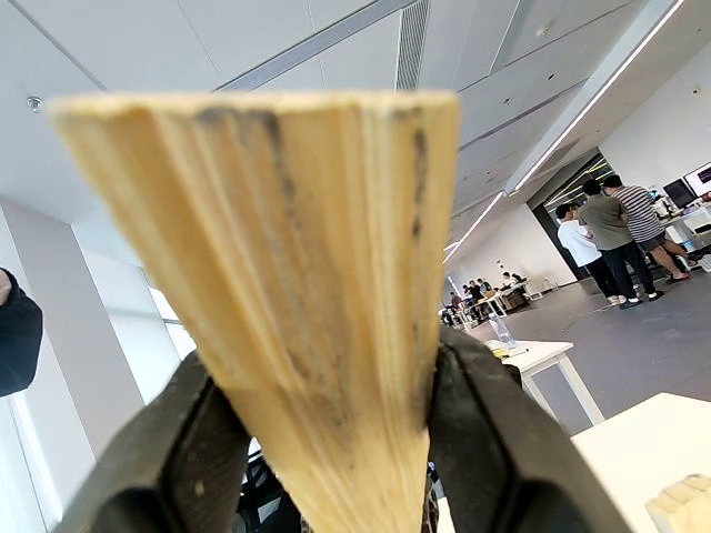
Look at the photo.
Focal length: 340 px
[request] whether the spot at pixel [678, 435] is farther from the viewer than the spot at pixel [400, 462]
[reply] Yes.
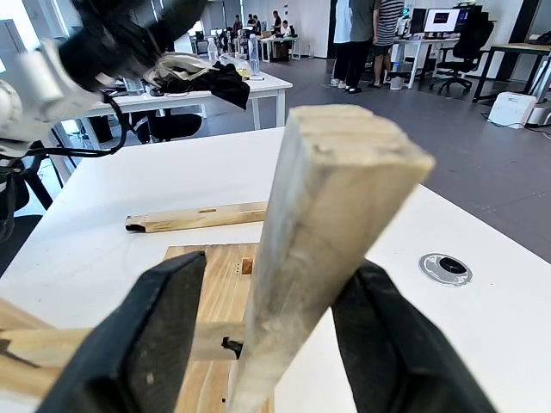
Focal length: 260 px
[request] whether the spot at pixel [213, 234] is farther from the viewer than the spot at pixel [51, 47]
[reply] Yes.
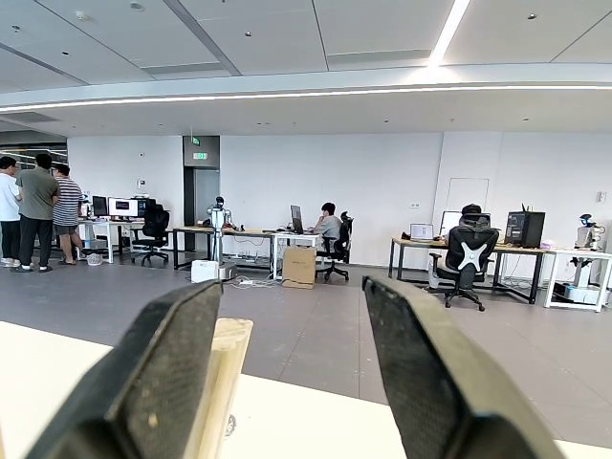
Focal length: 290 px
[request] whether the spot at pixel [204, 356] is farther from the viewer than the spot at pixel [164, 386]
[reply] Yes.
